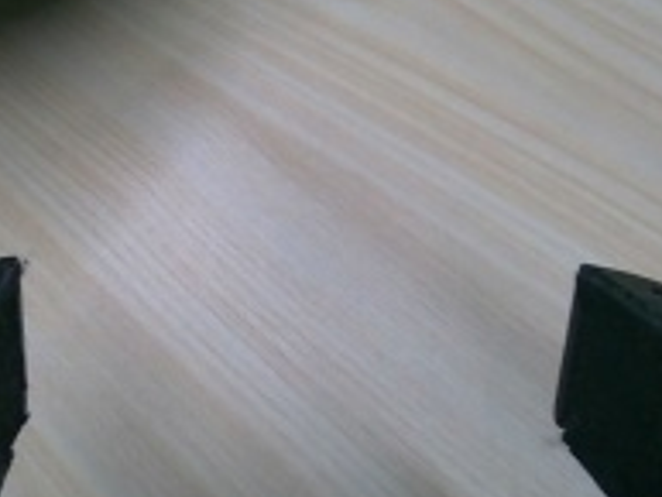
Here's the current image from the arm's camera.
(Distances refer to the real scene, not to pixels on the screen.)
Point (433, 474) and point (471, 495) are 0.3 inches apart.
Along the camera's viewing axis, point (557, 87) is 7.2 inches out.
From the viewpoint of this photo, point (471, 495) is 5.1 inches away.
